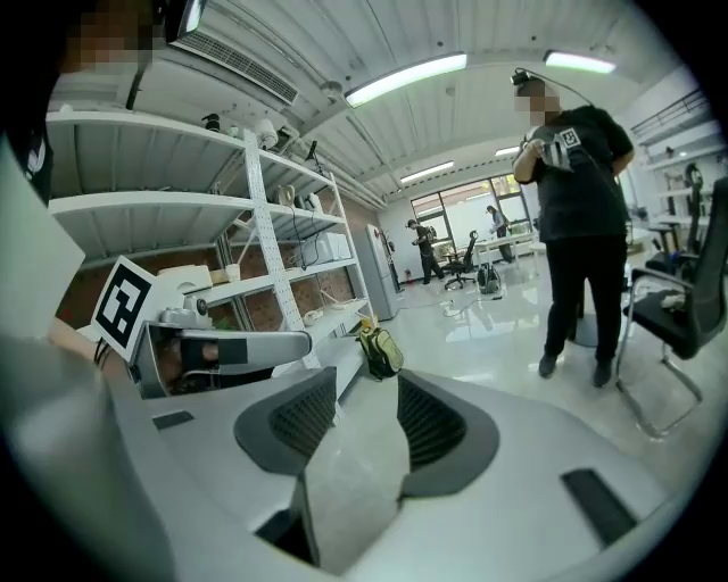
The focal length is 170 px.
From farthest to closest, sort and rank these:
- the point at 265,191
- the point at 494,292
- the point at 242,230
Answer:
the point at 494,292, the point at 265,191, the point at 242,230

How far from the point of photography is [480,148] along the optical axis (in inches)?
101.60

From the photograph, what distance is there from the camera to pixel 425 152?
2658mm

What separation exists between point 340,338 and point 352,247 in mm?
1050

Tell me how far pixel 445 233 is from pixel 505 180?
7.717 feet

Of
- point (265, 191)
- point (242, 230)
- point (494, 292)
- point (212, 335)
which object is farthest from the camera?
point (494, 292)

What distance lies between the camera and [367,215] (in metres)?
4.291

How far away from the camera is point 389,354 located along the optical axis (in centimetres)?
132.6

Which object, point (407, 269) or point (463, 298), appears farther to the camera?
point (407, 269)

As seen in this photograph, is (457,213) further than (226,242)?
Yes

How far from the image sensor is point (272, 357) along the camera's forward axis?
0.126 meters

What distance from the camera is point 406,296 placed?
3677 mm

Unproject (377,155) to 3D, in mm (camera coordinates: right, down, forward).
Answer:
(224, -2496, 2673)

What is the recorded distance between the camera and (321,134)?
71.60 inches

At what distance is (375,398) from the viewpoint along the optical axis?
1.118 meters

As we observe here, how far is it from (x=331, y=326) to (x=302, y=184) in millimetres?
1304

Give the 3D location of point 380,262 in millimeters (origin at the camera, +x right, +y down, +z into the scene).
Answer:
(233, -431, 2533)

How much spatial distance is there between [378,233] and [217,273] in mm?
2322

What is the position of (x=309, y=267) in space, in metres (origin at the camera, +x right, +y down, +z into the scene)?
(-0.352, -0.149, 1.068)

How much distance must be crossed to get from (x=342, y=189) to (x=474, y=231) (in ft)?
8.418

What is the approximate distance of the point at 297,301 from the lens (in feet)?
5.707

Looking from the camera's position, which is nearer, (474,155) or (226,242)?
(226,242)

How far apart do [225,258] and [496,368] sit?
2110 mm
